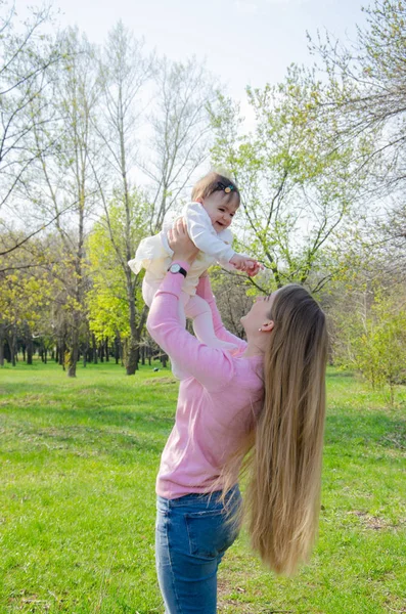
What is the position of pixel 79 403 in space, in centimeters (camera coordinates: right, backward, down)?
(-372, -1563, 290)

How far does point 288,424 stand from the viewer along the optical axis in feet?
6.46

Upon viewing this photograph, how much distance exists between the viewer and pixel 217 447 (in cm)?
201

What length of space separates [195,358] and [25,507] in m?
5.23

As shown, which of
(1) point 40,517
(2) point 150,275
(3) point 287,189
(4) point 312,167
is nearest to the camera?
(2) point 150,275

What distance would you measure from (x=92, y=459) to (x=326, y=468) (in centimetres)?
401

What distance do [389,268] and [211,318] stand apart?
30.1ft

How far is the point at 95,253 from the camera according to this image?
1201 inches

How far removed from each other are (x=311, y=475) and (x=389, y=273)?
9.75 meters

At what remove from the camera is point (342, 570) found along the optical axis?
477cm

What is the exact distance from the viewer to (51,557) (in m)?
4.73

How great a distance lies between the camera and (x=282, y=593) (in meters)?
4.37

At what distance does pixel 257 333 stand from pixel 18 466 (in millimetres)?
7535

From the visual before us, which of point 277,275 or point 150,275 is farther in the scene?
point 277,275

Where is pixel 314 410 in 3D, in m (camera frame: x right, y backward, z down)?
(0.43, -2.00, 0.40)

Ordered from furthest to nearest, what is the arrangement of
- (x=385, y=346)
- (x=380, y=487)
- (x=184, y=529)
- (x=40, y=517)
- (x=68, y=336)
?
1. (x=68, y=336)
2. (x=385, y=346)
3. (x=380, y=487)
4. (x=40, y=517)
5. (x=184, y=529)

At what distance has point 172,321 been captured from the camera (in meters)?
2.00

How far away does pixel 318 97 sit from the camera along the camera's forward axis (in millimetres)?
9484

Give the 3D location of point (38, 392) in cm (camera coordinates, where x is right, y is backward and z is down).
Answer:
(-581, -1836, 301)

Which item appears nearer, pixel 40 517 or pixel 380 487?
pixel 40 517

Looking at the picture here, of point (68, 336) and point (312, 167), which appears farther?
point (68, 336)

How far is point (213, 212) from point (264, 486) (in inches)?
64.8

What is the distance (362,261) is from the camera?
37.6 ft
